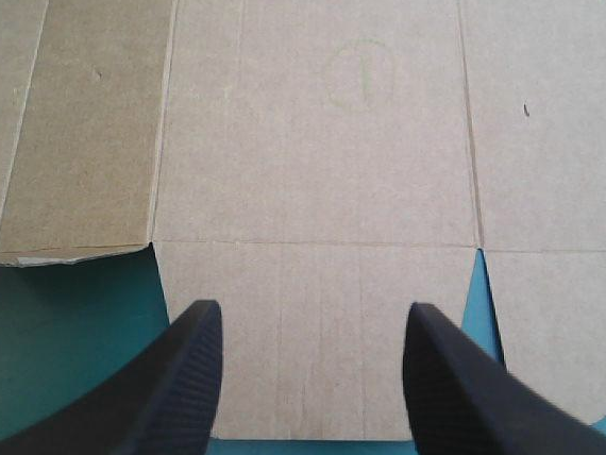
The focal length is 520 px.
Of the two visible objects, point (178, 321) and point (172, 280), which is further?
point (172, 280)

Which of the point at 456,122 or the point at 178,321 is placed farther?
the point at 456,122

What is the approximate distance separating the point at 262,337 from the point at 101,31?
22.8cm

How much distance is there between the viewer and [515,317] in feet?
0.917

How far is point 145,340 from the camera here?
28.8 centimetres

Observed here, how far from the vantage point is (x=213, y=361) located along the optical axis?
0.370ft

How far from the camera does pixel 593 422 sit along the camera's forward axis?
26.3 cm

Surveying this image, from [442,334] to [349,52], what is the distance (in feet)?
0.870

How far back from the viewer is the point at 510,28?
333mm

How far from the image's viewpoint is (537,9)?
0.336 m

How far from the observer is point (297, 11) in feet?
1.126

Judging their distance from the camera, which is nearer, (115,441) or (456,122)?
(115,441)

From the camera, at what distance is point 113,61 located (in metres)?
0.337

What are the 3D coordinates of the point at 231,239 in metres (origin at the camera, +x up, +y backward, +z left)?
(-0.007, -0.297, 0.040)

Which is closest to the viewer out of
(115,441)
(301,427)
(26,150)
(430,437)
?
(115,441)

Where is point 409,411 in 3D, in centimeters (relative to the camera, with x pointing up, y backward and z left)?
(-4.0, -11.7, -2.3)

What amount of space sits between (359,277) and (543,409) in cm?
20.9

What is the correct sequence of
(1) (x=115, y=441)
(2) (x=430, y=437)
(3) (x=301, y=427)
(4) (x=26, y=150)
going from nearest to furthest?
(1) (x=115, y=441)
(2) (x=430, y=437)
(3) (x=301, y=427)
(4) (x=26, y=150)

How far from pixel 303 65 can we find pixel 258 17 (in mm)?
48

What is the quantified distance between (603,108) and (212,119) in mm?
237

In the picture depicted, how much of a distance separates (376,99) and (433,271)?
0.111 meters

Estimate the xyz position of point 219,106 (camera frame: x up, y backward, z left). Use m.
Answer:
(0.075, -0.324, 0.052)

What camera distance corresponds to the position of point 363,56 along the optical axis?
13.02 inches
